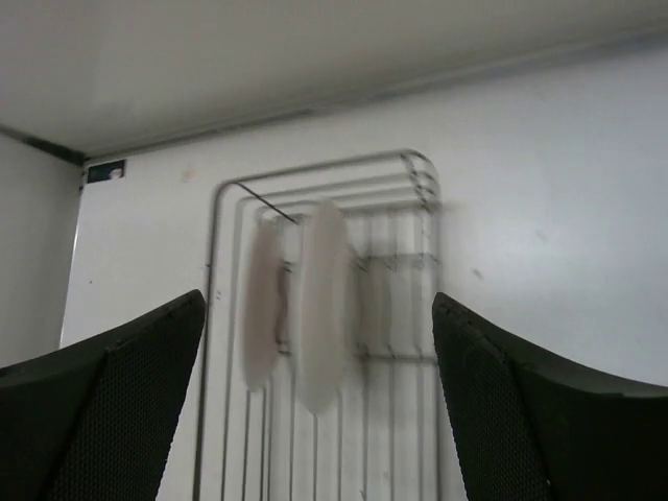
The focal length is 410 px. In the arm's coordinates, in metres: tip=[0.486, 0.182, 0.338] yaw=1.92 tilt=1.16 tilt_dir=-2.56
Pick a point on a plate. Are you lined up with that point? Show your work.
Plate: at (263, 307)
Where the gripper would land if lowered straight down: (466, 331)
Error right in the image ~ -0.167 m
Error up in the image ~ 0.019 m
Image right, in the arm's axes = (cos(yaw), sin(yaw)) = (cos(1.92), sin(1.92)) = (-0.342, 0.940)
Image up, in the arm's axes = (-sin(yaw), cos(yaw)) = (-0.940, -0.342)
Move = error right * image right + error up * image up = -0.167 * (-0.342, 0.940) + 0.019 * (-0.940, -0.342) = (0.039, -0.163) m
Goal = tip + move = (0.486, 0.182) + (0.039, -0.163) = (0.525, 0.019) m
Distance to move = sqrt(0.039**2 + (-0.163)**2) = 0.168 m
Lined up (within 0.02 m)? 0.168 >= 0.02, so no
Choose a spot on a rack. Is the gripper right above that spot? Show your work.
Rack: at (374, 448)
Where the gripper would land if lowered straight down: (466, 331)
Error right in the image ~ -0.107 m
Error up in the image ~ -0.128 m
Image right, in the arm's axes = (cos(yaw), sin(yaw)) = (cos(1.92), sin(1.92)) = (-0.342, 0.940)
Image up, in the arm's axes = (-sin(yaw), cos(yaw)) = (-0.940, -0.342)
Move = error right * image right + error up * image up = -0.107 * (-0.342, 0.940) + (-0.128) * (-0.940, -0.342) = (0.157, -0.057) m
Goal = tip + move = (0.486, 0.182) + (0.157, -0.057) = (0.643, 0.125) m
Distance to move = sqrt(0.157**2 + (-0.057)**2) = 0.167 m
Lined up (within 0.02 m)? 0.167 >= 0.02, so no
